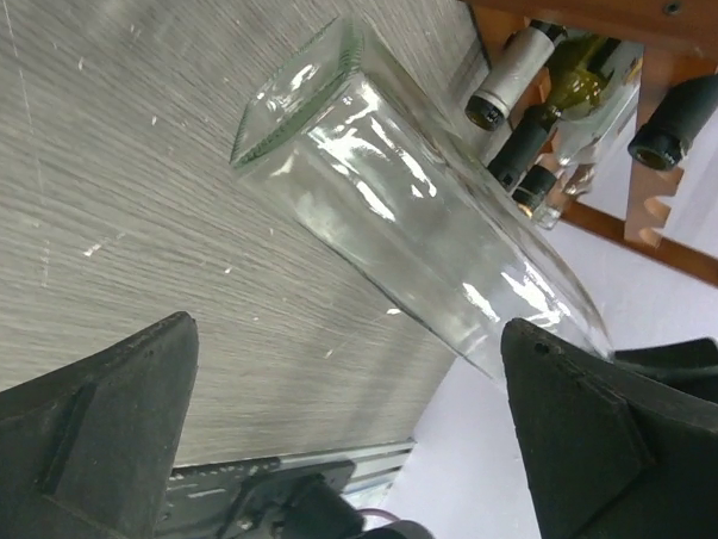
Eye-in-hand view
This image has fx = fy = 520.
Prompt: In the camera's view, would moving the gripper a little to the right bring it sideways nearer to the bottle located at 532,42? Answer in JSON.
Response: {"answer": "yes"}

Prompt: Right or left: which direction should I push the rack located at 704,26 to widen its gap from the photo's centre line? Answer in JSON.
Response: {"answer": "right"}

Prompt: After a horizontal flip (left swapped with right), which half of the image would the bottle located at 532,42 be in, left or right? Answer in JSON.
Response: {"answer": "left"}

